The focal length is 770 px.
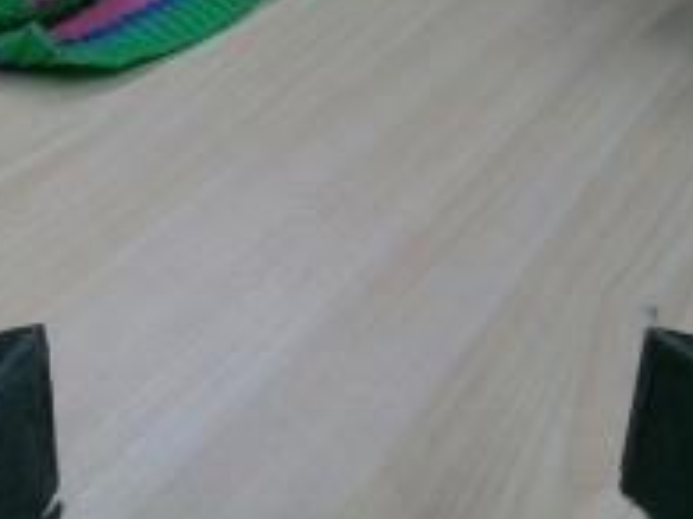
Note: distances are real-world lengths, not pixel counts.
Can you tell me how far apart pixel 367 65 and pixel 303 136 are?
47 mm

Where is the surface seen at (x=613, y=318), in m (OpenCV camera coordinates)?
(0.067, 0.015, 0.203)

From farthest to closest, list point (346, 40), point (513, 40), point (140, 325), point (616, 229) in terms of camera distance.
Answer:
1. point (513, 40)
2. point (346, 40)
3. point (616, 229)
4. point (140, 325)

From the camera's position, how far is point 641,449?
0.310 feet

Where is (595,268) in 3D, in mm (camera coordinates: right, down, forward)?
(66, 3, 215)

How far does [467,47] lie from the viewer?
0.282m

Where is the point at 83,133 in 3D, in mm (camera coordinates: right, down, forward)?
(-74, -35, 213)

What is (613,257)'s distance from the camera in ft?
0.719

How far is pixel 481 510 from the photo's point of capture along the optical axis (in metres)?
0.157

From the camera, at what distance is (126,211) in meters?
0.195

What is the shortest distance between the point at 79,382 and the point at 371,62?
6.06 inches

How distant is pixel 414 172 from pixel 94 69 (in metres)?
0.102

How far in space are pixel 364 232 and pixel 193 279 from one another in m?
0.049

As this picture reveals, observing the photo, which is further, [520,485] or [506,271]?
[506,271]

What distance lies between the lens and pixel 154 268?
18.4cm

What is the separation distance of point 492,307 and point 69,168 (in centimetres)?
11.6

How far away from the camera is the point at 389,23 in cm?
28.4

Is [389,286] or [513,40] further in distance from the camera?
[513,40]

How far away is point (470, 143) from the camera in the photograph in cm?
24.3

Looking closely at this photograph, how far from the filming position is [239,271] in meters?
0.189

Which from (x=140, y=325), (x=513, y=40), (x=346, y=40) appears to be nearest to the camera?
(x=140, y=325)

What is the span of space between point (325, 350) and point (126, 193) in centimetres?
6.9

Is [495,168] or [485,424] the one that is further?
[495,168]
